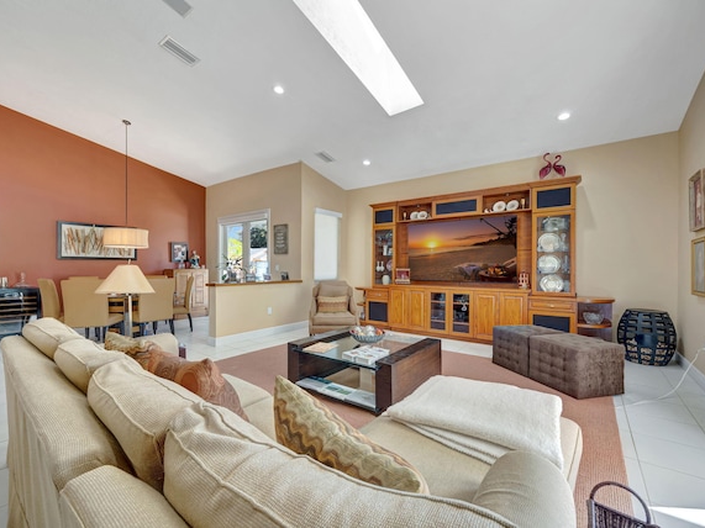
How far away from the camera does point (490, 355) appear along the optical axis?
408cm

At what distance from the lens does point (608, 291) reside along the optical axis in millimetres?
4290

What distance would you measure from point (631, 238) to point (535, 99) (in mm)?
2166

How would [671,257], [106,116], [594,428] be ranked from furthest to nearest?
[106,116], [671,257], [594,428]

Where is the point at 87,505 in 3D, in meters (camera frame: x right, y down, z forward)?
(-0.46, 0.42, 0.54)

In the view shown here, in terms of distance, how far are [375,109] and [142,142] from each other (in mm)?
4233

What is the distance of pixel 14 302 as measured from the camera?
465 cm

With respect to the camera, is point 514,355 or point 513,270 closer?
point 514,355

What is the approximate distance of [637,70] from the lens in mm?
3216

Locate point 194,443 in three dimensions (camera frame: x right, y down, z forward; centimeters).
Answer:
(-31, 35, 62)

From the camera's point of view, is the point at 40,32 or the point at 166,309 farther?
the point at 166,309

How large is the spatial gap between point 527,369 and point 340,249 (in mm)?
3962

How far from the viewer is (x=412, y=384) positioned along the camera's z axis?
101 inches

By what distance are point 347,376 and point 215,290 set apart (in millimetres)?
2428

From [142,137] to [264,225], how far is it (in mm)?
2469

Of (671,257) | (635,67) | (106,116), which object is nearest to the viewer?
(635,67)

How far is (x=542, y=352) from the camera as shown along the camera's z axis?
10.2 feet

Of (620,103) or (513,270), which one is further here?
(513,270)

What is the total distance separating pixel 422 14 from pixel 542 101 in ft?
6.03

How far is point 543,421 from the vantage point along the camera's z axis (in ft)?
4.42

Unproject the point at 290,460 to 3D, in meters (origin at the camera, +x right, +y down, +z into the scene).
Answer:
(-0.12, 0.36, 0.59)

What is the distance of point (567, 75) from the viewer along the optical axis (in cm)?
331

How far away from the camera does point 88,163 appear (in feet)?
18.4
